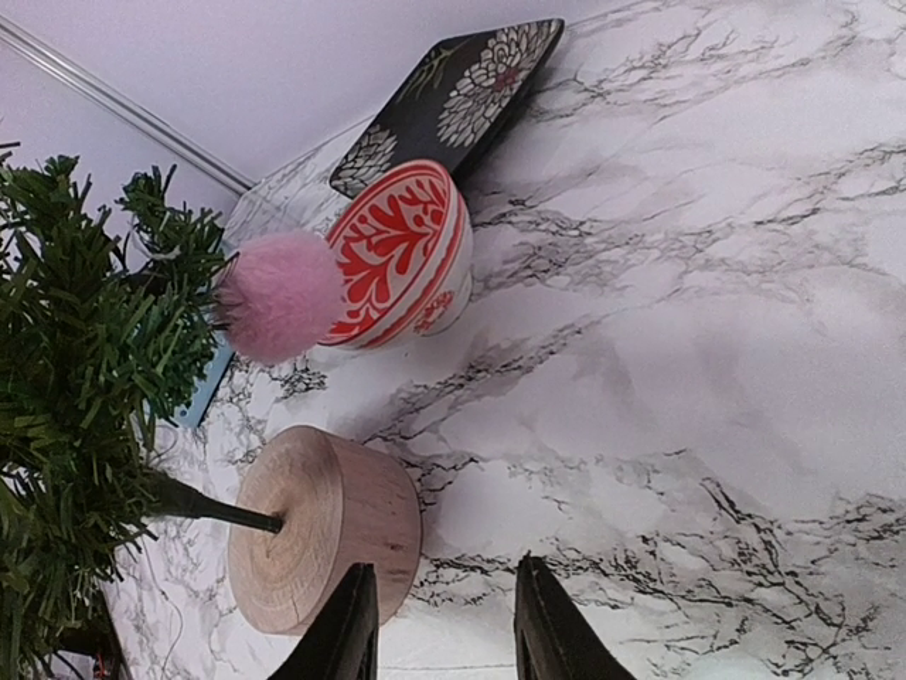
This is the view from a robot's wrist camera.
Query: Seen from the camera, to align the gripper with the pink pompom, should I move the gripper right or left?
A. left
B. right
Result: A
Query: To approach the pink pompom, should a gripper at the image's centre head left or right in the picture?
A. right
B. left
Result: B
